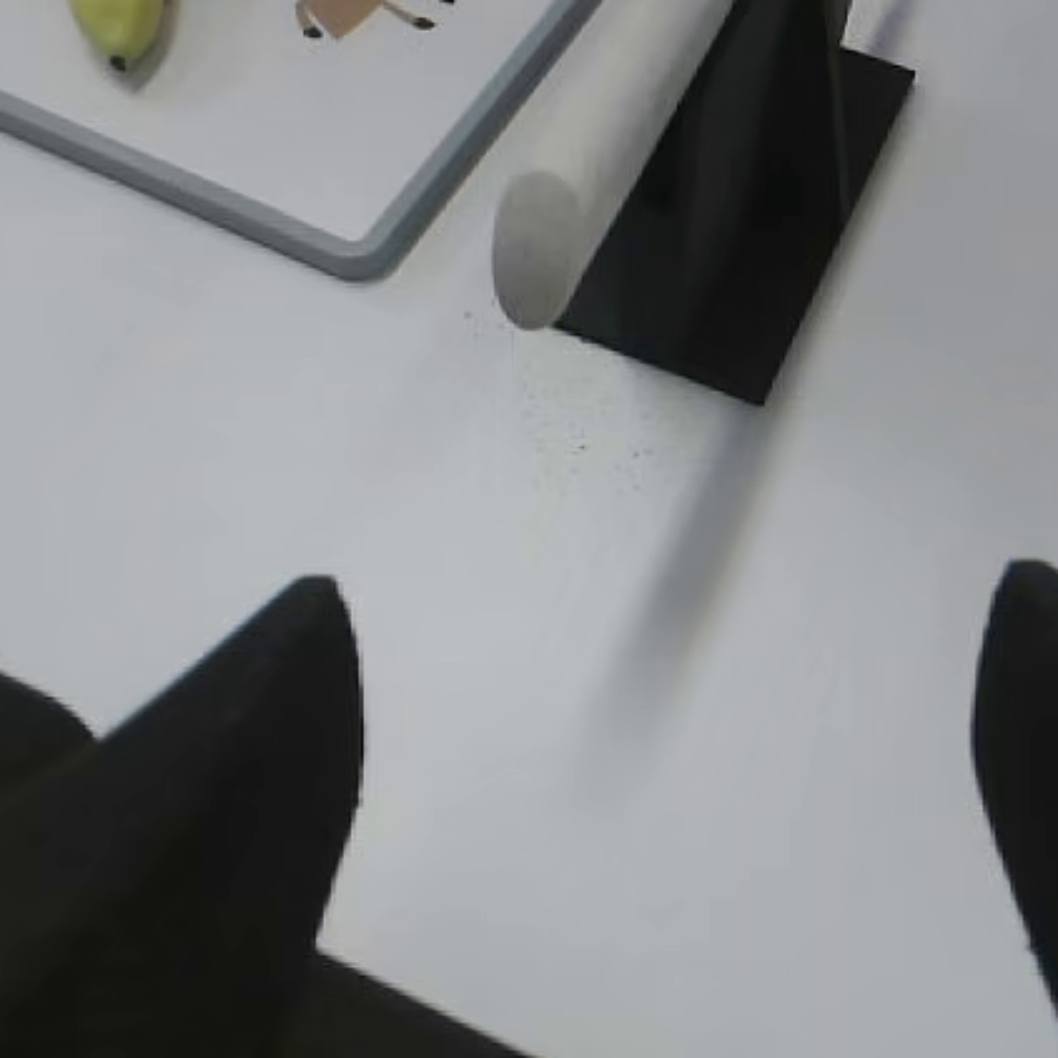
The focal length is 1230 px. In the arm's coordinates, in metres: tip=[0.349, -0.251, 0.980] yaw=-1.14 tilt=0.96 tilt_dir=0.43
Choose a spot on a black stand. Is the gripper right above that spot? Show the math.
Black stand: at (710, 267)
Going straight down, the gripper lands at: (657, 948)
Offset right in the picture ≈ 0.016 m
Offset up in the picture ≈ 0.183 m
Picture right, in the arm's axes = (cos(yaw), sin(yaw)) = (cos(-1.14), sin(-1.14)) = (0.418, -0.909)
Picture up, in the arm's axes = (-sin(yaw), cos(yaw)) = (0.909, 0.418)
Move = offset right × picture right + offset up × picture up = 0.016 × (0.418, -0.909) + 0.183 × (0.909, 0.418) = (0.173, 0.062) m
Goal = tip + move = (0.349, -0.251) + (0.173, 0.062) = (0.522, -0.189) m
Length of the move = √(0.173² + 0.062²) = 0.184 m
Lined up (within 0.02 m)? 0.184 ≥ 0.02, so no
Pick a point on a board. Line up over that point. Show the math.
Board: at (374, 3)
Going straight down, the gripper lands at: (657, 948)
Offset right in the picture ≈ -0.103 m
Offset up in the picture ≈ 0.320 m
Picture right, in the arm's axes = (cos(yaw), sin(yaw)) = (cos(-1.14), sin(-1.14)) = (0.418, -0.909)
Picture up, in the arm's axes = (-sin(yaw), cos(yaw)) = (0.909, 0.418)
Move = offset right × picture right + offset up × picture up = -0.103 × (0.418, -0.909) + 0.320 × (0.909, 0.418) = (0.248, 0.227) m
Goal = tip + move = (0.349, -0.251) + (0.248, 0.227) = (0.597, -0.024) m
Length of the move = √(0.248² + 0.227²) = 0.336 m
Lined up before moving (within 0.02 m)? 0.336 ≥ 0.02, so no
